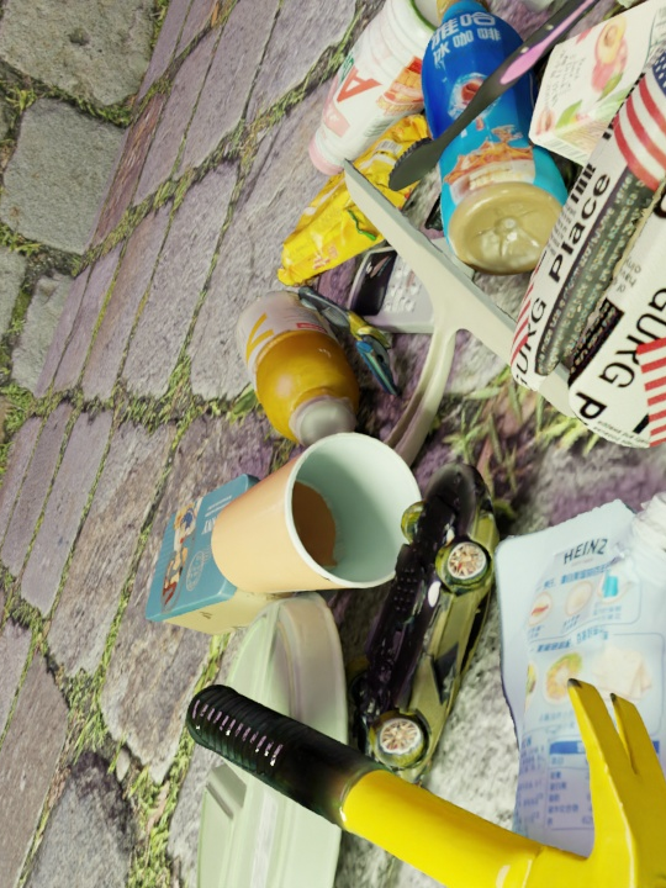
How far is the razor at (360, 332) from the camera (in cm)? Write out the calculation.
Edges: (298, 287), (397, 393)
True size across the view ≈ 9.5 cm
Apparent size = √((397 − 298)² + (393 − 287)²) = 145 px
Focal length ≈ 1130 px
Distance from the camera = focal length × true size ÷ apparent size = 1130 × 9.5 ÷ 145 = 74.0 cm
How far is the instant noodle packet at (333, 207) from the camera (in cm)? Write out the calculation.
Edges: (422, 116), (283, 284)
True size across the view ≈ 15.4 cm
Apparent size = √((422 − 283)² + (284 − 116)²) = 218 px
Distance from the camera = focal length × true size ÷ apparent size = 1130 × 15.4 ÷ 218 = 79.8 cm
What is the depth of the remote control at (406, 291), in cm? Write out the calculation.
Edges: (360, 259), (453, 259)
True size across the view ≈ 5.9 cm
Apparent size = 453 − 360 = 93 px
Distance from the camera = focal length × true size ÷ apparent size = 1130 × 5.9 ÷ 93 = 71.7 cm
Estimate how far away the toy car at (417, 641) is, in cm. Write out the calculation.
Edges: (475, 467), (385, 766)
True size across the view ≈ 14.7 cm
Apparent size = √((475 − 385)² + (766 − 467)²) = 312 px
Distance from the camera = focal length × true size ÷ apparent size = 1130 × 14.7 ÷ 312 = 53.2 cm
